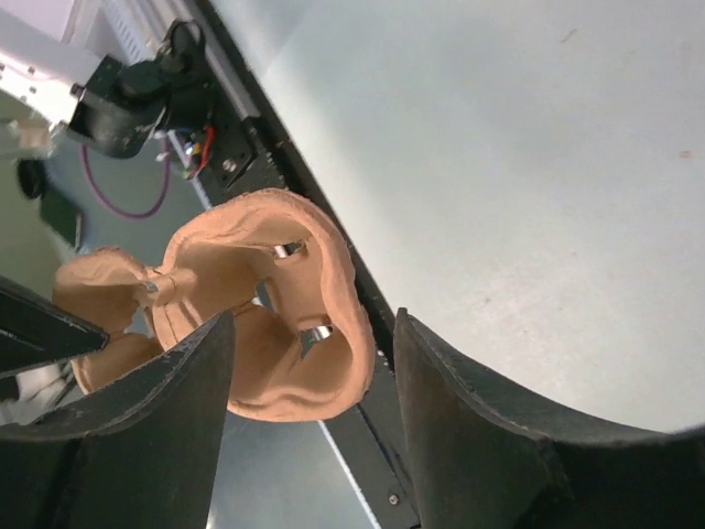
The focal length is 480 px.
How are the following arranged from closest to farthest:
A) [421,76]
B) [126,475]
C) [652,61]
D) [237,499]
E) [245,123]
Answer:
[126,475] < [652,61] < [421,76] < [245,123] < [237,499]

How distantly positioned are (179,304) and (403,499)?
1.167ft

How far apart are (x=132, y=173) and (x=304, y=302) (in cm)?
53.7

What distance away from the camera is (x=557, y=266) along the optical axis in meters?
0.355

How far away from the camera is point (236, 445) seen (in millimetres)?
647

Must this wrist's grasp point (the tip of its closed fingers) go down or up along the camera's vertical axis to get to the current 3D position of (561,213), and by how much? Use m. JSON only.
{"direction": "up", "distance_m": 0.053}

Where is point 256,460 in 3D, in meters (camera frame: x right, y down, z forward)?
(-0.130, 0.262, 0.625)

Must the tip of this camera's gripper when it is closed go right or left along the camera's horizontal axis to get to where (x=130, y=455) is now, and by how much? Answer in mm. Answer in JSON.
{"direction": "left", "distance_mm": 18}

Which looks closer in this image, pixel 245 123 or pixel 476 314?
pixel 476 314

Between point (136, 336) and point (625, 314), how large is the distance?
12.99 inches

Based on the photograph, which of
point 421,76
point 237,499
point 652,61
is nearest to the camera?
point 652,61

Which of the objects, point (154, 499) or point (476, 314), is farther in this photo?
point (476, 314)

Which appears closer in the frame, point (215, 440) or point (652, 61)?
point (215, 440)

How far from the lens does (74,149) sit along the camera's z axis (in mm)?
763

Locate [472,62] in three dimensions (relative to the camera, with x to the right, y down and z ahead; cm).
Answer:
(8.9, -15.2, 36.2)

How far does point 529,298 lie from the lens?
37.3 cm

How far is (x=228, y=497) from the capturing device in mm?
686

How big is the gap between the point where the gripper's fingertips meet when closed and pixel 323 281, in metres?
0.045

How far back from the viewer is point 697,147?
0.295m

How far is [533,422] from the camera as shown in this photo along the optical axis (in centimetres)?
6.9

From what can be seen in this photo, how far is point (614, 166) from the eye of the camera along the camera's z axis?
32.3 centimetres

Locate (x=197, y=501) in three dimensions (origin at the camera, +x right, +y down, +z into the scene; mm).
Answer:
(-33, 51, 99)

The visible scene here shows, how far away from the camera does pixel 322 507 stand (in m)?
0.562

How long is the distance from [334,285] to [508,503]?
5.19 inches

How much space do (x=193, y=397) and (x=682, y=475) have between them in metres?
0.082

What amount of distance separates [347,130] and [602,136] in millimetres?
209

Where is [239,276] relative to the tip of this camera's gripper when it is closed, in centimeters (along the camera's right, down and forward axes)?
(-4.7, -1.1, 9.8)
